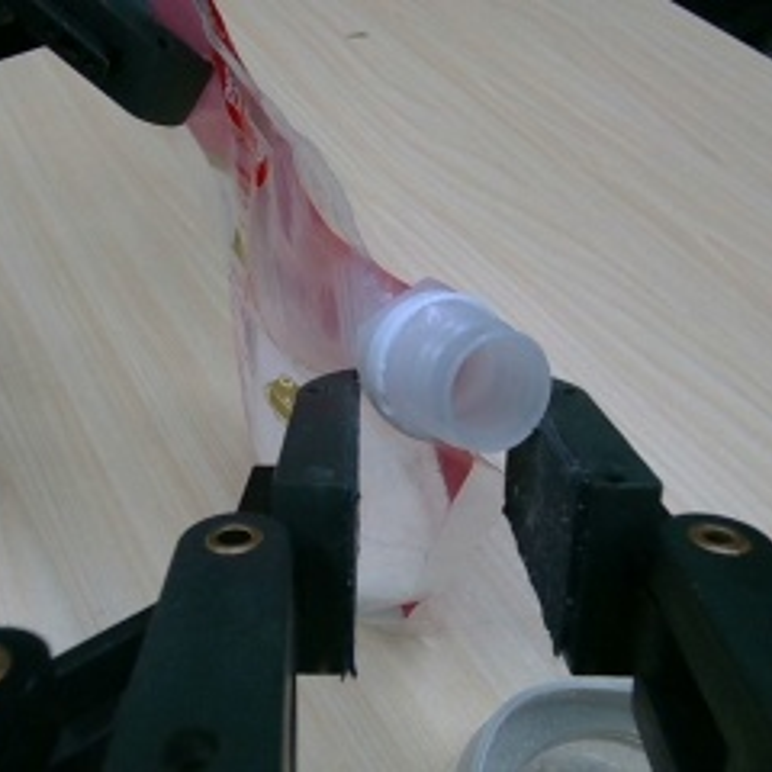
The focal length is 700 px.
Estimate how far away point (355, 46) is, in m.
0.473
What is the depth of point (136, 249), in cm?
36.8
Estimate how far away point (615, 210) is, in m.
0.386
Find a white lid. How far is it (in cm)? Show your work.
Position in the image: (455, 371)
Endpoints: (406, 434), (495, 315)
Apparent size = sqrt((495 - 406)^2 + (434 - 315)^2) = 149 px
Real size: about 1.8 cm
Distance = focal length * real size / apparent size = 700 * 1.8 / 149 = 8.5 cm
